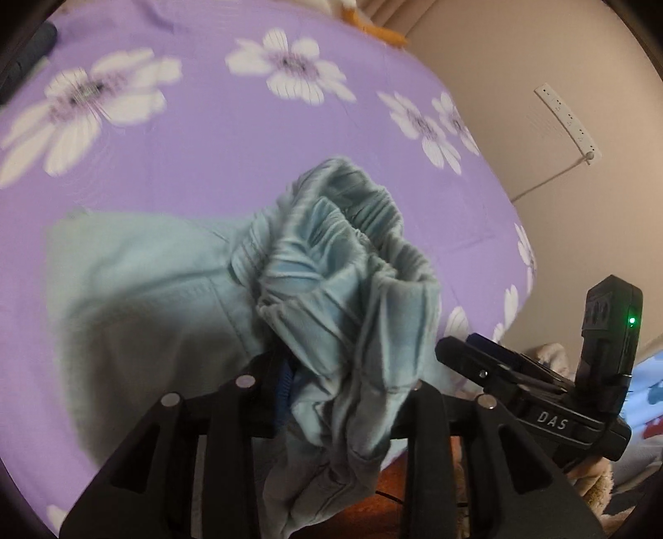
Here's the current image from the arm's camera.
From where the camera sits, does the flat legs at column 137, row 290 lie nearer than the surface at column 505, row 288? yes
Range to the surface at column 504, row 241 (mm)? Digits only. 442
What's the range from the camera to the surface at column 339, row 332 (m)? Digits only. 0.088
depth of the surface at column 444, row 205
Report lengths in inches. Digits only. 13.5
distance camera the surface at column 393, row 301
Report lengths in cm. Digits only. 7.5
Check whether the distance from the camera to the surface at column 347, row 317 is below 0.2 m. yes
